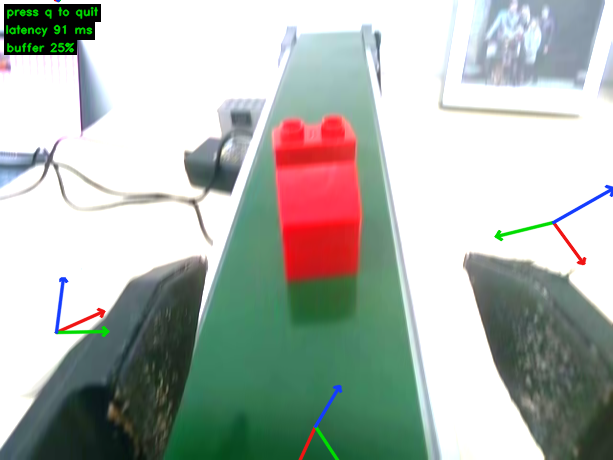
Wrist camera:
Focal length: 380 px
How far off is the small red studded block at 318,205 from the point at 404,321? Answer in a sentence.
The Euclidean distance from the point at 404,321 to the small red studded block at 318,205 measures 5.7 centimeters.

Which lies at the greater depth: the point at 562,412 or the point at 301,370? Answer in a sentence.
Of the point at 562,412 and the point at 301,370, the camera is farther from the point at 301,370.

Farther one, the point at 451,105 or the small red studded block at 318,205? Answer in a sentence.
Between the point at 451,105 and the small red studded block at 318,205, the more distant from the lens is the point at 451,105.

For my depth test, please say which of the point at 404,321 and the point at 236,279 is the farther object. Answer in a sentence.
Seen from the camera, of the point at 404,321 and the point at 236,279 the further one is the point at 236,279.

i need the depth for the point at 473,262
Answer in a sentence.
From the lens, the point at 473,262 is about 9.8 centimeters away.

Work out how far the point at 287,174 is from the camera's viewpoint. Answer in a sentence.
The camera's distance to the point at 287,174 comes out to 15.7 centimeters.

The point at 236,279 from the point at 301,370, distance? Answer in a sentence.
The distance of the point at 236,279 from the point at 301,370 is about 5.5 centimeters.

